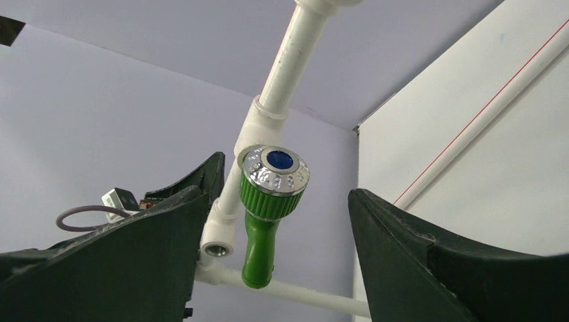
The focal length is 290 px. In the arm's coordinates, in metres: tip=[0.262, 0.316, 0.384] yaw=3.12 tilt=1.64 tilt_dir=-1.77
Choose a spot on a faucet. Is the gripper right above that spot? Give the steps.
Faucet: pixel (268, 201)
Going straight down, the gripper lands at: (277, 195)
Error right in the picture ≈ -0.008 m
Error up in the picture ≈ 0.001 m
Picture right, in the arm's axes = (cos(yaw), sin(yaw)) = (cos(3.12), sin(3.12)) = (-1.000, 0.022)
Picture up, in the arm's axes = (-sin(yaw), cos(yaw)) = (-0.022, -1.000)
Move = error right × picture right + error up × picture up = -0.008 × (-1.000, 0.022) + 0.001 × (-0.022, -1.000) = (0.008, -0.001) m
New position = tip + move = (0.262, 0.316) + (0.008, -0.001) = (0.270, 0.315) m
Length of the move = √(0.008² + (-0.001)²) = 0.008 m
Lined up (within 0.02 m)? 0.008 < 0.02, so yes
